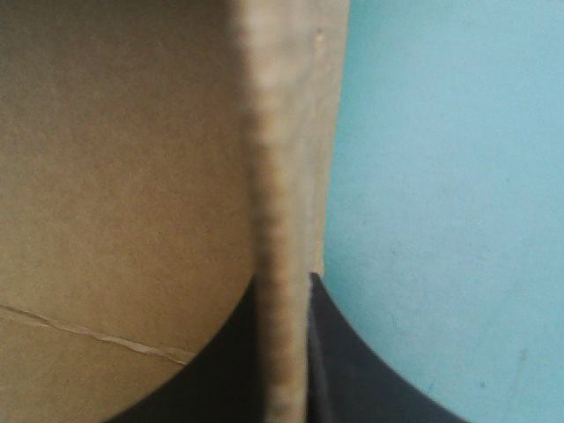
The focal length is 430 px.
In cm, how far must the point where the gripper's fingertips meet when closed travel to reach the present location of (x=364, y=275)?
25.3

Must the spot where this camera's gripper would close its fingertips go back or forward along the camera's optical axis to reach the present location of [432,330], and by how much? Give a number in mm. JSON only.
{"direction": "forward", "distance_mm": 218}

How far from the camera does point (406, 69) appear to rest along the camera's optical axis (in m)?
0.43

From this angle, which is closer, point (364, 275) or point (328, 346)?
point (328, 346)

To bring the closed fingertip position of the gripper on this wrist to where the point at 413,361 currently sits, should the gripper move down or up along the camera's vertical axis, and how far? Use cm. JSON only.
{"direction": "down", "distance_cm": 9.8}

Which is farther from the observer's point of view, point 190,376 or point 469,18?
point 469,18

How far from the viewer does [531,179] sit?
370mm

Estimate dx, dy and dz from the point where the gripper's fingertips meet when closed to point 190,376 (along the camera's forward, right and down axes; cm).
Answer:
(-5.0, -1.6, -0.2)

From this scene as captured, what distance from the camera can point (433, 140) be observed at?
39.6 cm

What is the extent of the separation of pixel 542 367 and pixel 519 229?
10.4 centimetres

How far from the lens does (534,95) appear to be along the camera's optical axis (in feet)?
1.30

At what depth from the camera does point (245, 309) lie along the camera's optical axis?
0.10 metres

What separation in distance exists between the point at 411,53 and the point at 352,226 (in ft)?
0.62

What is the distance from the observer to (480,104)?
15.78 inches

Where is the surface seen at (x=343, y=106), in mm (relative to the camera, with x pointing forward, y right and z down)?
(423, 60, -82)

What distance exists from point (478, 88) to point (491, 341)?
22.3 centimetres

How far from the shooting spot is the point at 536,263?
0.35 metres

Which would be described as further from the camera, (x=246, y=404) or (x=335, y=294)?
(x=335, y=294)

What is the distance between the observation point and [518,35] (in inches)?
16.56

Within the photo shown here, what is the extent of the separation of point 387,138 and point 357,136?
0.03 meters

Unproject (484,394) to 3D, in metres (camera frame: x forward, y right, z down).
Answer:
(0.321, 0.148, 0.149)

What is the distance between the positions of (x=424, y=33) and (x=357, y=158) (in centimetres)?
15.2

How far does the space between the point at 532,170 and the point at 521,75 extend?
95 millimetres

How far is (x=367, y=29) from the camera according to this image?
45.2cm

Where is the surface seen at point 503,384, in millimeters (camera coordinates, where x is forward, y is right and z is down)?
(321, 163, 142)
